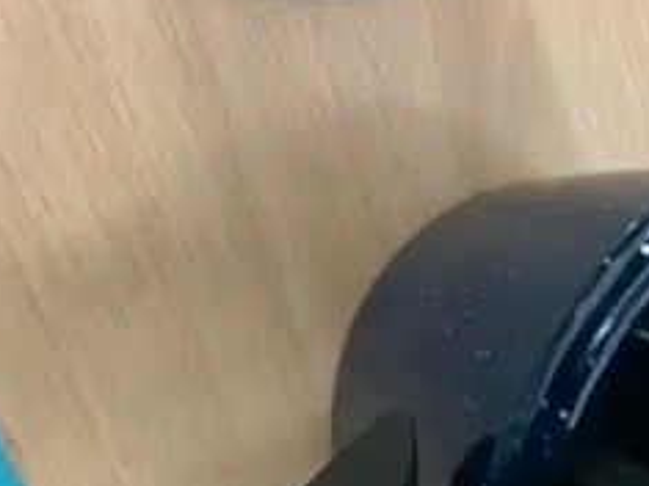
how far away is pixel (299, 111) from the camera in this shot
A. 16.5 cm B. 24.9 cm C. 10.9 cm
A
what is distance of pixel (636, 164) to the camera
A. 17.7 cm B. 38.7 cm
A
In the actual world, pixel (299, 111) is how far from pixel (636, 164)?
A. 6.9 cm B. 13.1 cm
A
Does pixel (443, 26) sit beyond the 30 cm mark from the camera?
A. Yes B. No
B
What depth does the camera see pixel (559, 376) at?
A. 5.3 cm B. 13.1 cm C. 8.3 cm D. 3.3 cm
C
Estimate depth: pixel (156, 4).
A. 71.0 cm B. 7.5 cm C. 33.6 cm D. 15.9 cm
D
